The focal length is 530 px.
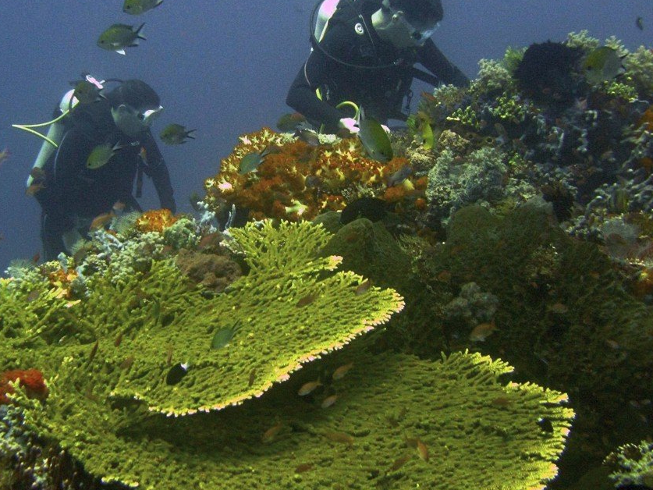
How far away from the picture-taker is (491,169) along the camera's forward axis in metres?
5.86

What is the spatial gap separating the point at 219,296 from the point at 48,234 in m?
9.38

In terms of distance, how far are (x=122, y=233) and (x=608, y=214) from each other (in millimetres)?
5369

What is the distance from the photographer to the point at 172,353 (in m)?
3.13

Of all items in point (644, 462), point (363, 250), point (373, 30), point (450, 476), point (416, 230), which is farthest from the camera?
point (373, 30)

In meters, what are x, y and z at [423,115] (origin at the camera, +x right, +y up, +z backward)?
(1.06, 1.43, -5.87)

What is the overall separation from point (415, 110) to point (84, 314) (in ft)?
25.4

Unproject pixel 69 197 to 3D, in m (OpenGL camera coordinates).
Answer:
(-5.55, 1.03, -10.96)

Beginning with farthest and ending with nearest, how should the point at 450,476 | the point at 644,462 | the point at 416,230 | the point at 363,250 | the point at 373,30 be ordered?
the point at 373,30, the point at 416,230, the point at 363,250, the point at 644,462, the point at 450,476

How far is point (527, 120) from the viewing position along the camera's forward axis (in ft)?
22.8

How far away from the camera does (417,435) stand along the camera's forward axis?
3.02 metres

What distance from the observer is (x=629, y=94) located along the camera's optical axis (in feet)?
23.1

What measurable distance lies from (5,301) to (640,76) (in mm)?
8222

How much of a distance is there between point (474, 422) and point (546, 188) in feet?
13.1

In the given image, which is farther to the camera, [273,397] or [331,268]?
[331,268]

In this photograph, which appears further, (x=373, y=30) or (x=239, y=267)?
(x=373, y=30)

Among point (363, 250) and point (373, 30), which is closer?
point (363, 250)

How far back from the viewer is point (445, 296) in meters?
4.00

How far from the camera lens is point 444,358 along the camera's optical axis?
11.8ft

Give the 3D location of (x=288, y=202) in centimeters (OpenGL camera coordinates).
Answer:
(-44, 48, -593)

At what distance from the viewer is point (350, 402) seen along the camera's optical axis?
10.6 feet

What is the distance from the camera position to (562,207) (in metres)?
6.01

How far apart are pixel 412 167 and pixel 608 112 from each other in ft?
9.00
